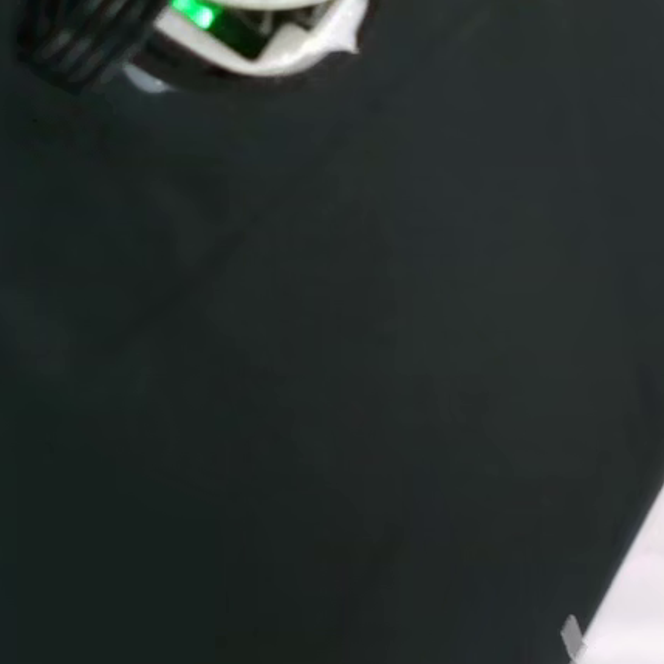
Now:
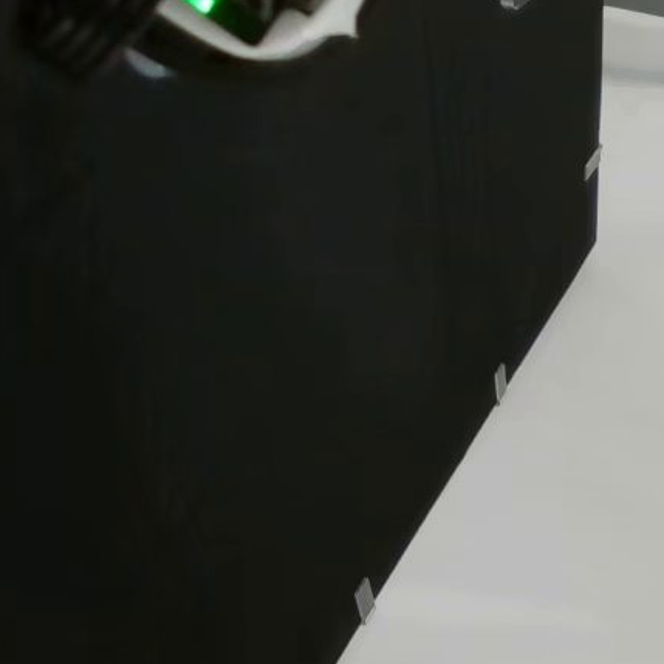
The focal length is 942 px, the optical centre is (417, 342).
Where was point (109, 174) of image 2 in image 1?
[270, 222]
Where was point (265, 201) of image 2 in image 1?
[426, 234]
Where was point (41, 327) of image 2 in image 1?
[219, 377]
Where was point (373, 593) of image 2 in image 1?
[581, 631]
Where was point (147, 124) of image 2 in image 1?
[303, 169]
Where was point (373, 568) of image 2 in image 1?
[577, 605]
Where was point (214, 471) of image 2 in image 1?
[401, 510]
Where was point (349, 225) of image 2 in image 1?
[515, 249]
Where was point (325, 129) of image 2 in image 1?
[481, 154]
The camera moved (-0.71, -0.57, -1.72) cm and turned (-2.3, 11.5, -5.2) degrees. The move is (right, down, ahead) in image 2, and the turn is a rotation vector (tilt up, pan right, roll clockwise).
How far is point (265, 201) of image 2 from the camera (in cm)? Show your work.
Match in image 1: (426, 234)
Lens distortion: small
Without the rotation = (426, 234) rotated by (2.3, -11.5, 5.2) degrees = (246, 186)
Parallax in x = 246 − 265 = -19 px
Pixels from centre = 246 − 417 = -171 px
Depth = (focal length × move right − pixels from centre × move ahead) ÷ parallax = (942 × (-0.71) − (-171) × (-1.72)) ÷ (-19) = (-668.82 − 294.12) ÷ (-19) = -962.94 ÷ (-19) = 50.7 cm
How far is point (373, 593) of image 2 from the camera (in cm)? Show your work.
Match in image 1: (581, 631)
Lens distortion: small
Without the rotation = (581, 631) rotated by (2.3, -11.5, 5.2) degrees = (365, 592)
Parallax in x = 365 − 373 = -8 px, too small to triangulate
Depth by eye ≈ 78.9 cm
